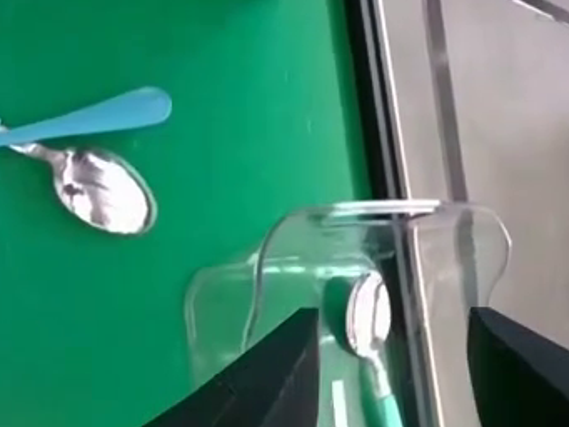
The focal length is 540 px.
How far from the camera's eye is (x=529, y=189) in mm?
1886

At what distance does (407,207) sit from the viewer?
270 mm

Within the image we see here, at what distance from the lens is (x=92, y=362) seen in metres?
0.28

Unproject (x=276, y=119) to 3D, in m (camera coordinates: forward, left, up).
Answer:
(0.365, 0.004, 0.061)

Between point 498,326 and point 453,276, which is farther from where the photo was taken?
point 453,276

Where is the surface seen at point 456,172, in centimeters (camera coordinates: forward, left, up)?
(169.1, -54.9, 13.1)

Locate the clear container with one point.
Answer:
(324, 281)

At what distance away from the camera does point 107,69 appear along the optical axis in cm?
31.3

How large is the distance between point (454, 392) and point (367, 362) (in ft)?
0.28

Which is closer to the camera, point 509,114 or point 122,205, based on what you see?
point 122,205

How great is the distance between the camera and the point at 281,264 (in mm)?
345

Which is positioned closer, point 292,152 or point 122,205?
point 122,205

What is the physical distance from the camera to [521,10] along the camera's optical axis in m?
2.06

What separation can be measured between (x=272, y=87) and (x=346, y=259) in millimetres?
124

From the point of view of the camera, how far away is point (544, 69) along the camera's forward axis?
207.2 centimetres

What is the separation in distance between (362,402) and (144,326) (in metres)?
0.15

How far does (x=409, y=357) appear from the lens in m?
0.37

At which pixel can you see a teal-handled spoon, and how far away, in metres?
(362, 317), 0.350 metres

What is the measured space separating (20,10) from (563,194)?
208.2 centimetres
